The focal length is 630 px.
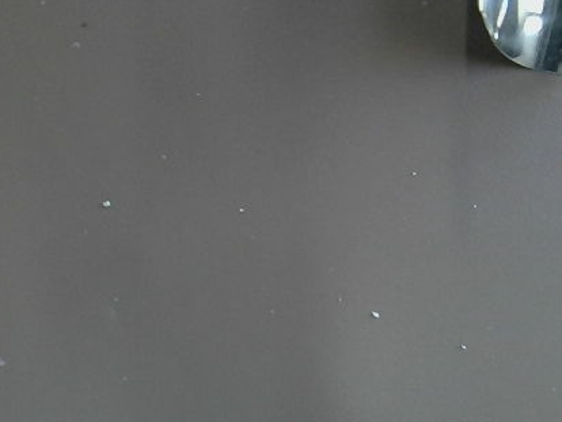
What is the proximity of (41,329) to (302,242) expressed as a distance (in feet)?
0.39

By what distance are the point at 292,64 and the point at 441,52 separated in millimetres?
56

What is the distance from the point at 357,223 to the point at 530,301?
0.242 feet

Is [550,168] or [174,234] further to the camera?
[174,234]

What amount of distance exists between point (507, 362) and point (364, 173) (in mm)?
94

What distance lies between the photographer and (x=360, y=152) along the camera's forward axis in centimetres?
24.2

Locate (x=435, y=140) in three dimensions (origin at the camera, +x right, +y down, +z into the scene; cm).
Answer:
(5.9, -2.7, 23.8)

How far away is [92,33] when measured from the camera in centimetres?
24.8

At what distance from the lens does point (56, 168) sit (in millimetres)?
258

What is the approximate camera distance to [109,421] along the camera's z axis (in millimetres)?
271

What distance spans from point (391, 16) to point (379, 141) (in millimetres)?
47

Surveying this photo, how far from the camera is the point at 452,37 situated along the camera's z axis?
0.23 meters

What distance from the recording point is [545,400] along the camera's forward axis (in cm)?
24.7

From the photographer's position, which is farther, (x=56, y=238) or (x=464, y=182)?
(x=56, y=238)

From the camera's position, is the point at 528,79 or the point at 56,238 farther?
the point at 56,238

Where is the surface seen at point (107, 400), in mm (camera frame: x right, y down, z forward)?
(-74, 81, 269)

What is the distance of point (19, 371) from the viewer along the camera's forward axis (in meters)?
0.27

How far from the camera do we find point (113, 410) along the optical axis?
27.0cm

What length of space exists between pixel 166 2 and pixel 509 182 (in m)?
0.15

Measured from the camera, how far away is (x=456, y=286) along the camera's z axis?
24.5cm

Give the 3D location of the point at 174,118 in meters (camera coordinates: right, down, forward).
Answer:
(-0.042, -0.037, 0.249)
